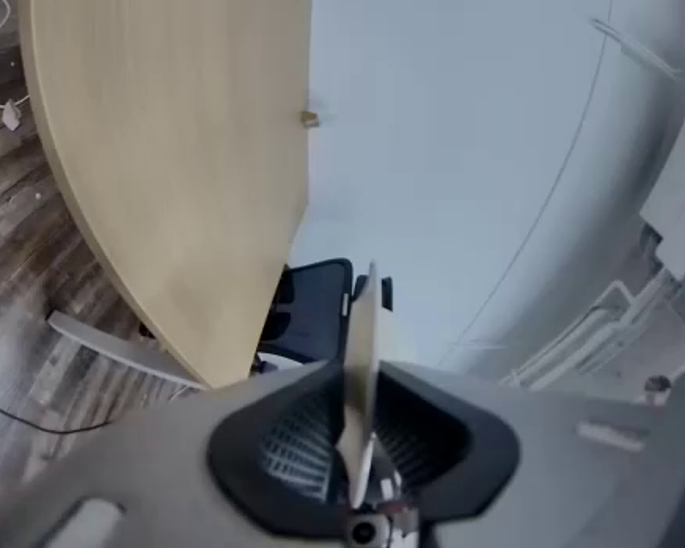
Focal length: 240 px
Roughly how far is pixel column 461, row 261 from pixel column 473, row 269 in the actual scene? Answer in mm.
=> 131 millimetres.
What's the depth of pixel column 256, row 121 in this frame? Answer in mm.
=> 437 millimetres.
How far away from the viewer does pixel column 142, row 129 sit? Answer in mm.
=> 173 millimetres.
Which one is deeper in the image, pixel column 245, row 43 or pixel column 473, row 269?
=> Pixel column 473, row 269.
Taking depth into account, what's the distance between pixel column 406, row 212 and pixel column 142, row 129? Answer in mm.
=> 1123 millimetres.
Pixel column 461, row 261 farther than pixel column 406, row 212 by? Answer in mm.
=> 214 millimetres.
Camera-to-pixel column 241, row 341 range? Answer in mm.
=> 507 millimetres.
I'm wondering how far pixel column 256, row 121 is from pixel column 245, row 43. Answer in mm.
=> 165 millimetres.
